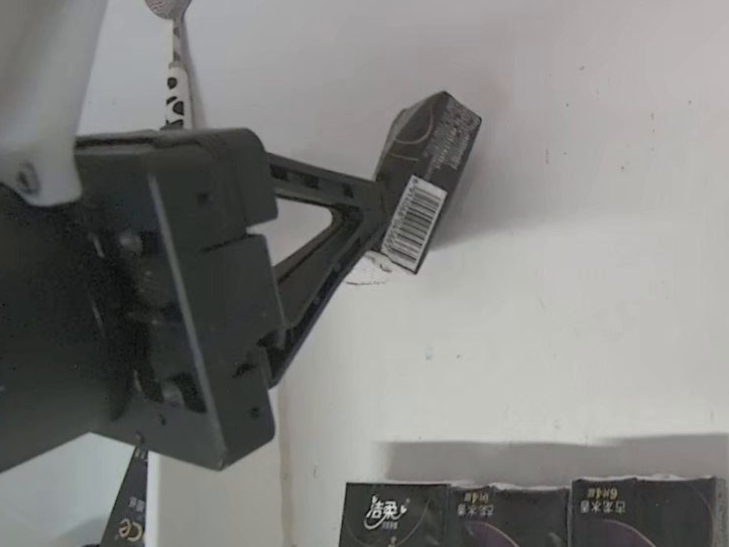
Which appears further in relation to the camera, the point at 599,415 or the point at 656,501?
the point at 599,415

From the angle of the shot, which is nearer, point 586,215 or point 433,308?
point 586,215

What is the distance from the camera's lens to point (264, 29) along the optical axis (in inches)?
15.43

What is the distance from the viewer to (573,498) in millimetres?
200

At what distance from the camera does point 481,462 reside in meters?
0.247

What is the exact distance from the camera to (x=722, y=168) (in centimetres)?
21.3

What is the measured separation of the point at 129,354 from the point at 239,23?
281mm

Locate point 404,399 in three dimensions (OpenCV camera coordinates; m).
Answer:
(0.018, 0.047, 0.275)

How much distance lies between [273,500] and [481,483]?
9.5 cm

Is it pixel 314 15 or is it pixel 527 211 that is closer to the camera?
pixel 527 211

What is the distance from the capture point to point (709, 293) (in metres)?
0.206

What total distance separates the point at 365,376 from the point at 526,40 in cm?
15.0

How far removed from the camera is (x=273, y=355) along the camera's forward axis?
0.188m

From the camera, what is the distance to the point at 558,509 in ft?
0.665

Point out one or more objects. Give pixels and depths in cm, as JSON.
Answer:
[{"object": "packet", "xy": [438, 140], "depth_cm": 25.1}]

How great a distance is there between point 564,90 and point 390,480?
156 mm

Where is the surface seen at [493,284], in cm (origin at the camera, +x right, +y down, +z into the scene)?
(5.2, 0.4, 26.2)

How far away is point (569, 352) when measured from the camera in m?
0.235
